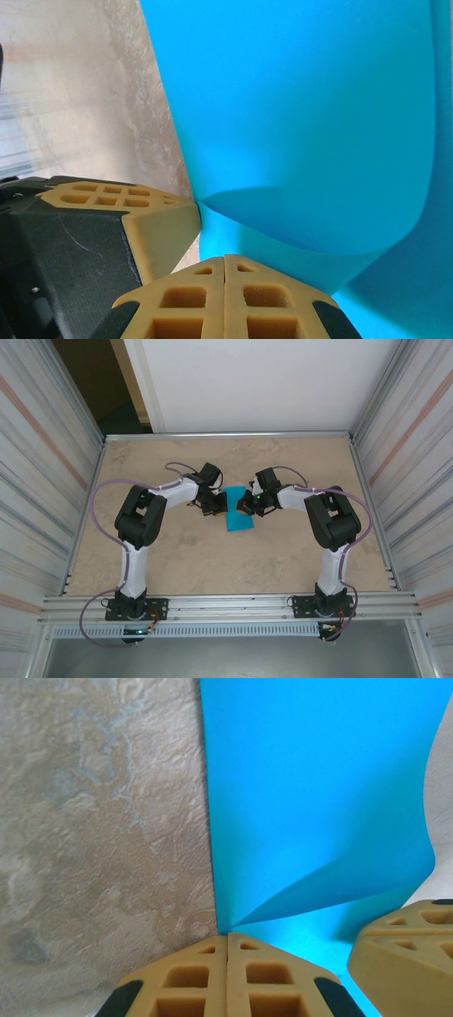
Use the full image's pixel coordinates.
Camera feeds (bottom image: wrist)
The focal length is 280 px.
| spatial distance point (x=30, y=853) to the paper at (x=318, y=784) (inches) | 3.1 |
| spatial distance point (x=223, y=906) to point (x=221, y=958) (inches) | 0.7 |
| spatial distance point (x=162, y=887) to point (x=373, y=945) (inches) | 2.7 |
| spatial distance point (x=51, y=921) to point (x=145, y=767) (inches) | 1.7 |
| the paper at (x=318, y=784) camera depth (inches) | 3.4 |
